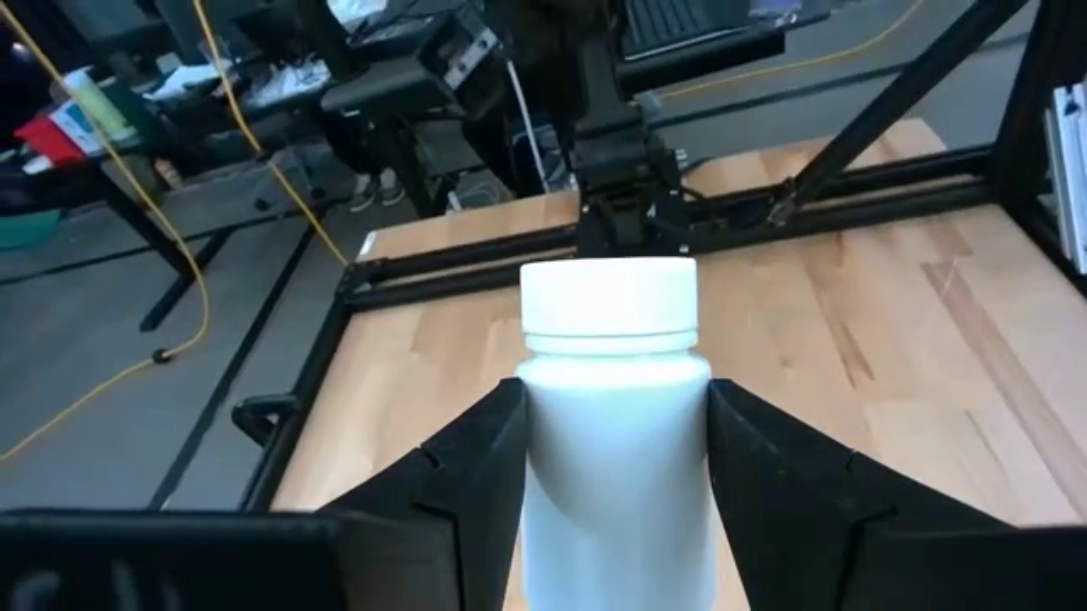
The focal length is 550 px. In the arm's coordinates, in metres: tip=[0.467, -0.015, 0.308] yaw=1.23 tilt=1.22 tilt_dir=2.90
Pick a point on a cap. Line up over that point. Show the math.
Cap: pixel (607, 297)
Where the gripper would land: (599, 407)
Error right in the picture ≈ 0.006 m
Error up in the picture ≈ 0.007 m
Picture right, in the arm's axes = (cos(yaw), sin(yaw)) = (cos(1.23), sin(1.23)) = (0.334, 0.942)
Picture up, in the arm's axes = (-sin(yaw), cos(yaw)) = (-0.942, 0.334)
Move = error right × picture right + error up × picture up = 0.006 × (0.334, 0.942) + 0.007 × (-0.942, 0.334) = (-0.005, 0.008) m
Goal = tip + move = (0.467, -0.015) + (-0.005, 0.008) = (0.462, -0.007) m
Distance to move = √((-0.005)² + 0.008²) = 0.009 m
Already lined up (within 0.02 m)? 0.009 < 0.02, so yes
